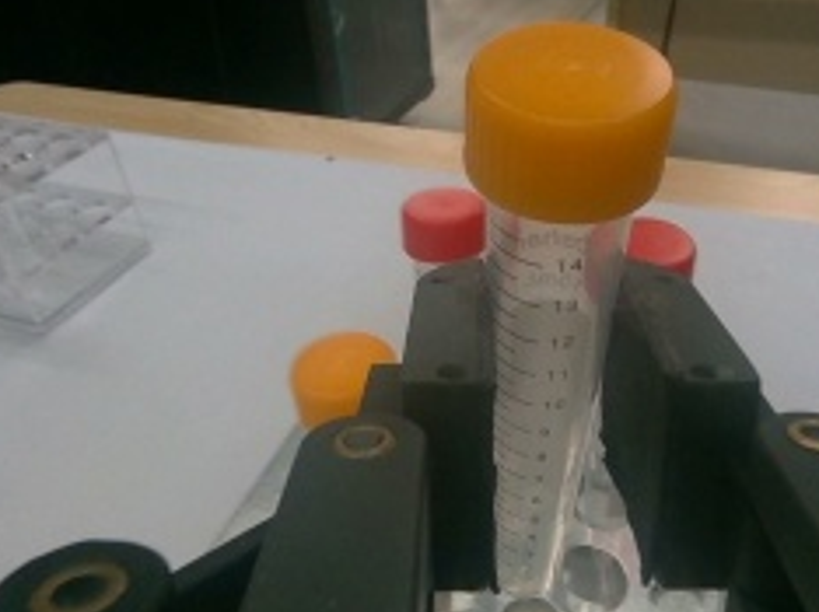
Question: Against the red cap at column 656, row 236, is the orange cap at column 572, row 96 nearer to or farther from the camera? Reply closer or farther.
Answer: Closer.

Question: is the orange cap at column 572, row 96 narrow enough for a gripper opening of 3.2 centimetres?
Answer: Yes.

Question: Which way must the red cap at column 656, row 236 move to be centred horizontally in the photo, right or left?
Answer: Left.

